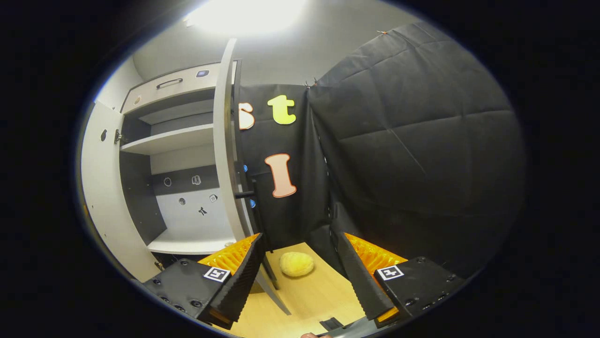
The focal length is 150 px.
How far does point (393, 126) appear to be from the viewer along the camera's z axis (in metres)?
0.201

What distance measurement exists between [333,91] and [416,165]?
11.02 inches

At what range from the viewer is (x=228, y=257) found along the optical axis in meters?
0.086

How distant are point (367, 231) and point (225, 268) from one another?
33.1 centimetres

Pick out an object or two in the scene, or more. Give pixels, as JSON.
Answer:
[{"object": "pale wooden floor", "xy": [309, 301]}]

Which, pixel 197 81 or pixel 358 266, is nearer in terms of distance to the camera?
pixel 358 266

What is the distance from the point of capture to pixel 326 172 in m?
0.426

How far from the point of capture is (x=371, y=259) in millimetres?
81

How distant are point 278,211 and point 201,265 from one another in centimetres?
30.9

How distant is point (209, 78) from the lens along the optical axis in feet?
0.410

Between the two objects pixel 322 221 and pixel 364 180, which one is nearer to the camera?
pixel 364 180

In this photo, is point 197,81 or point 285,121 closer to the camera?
point 197,81

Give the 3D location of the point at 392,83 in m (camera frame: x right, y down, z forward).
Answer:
(0.151, -0.167, 0.173)

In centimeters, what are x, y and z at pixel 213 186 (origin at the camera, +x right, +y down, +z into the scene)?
(-15.0, 2.6, 22.3)

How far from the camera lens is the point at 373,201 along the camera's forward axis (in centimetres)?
27.9

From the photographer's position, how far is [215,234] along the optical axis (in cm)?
21.4

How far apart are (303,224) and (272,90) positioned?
46.4 centimetres

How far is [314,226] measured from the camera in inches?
15.61
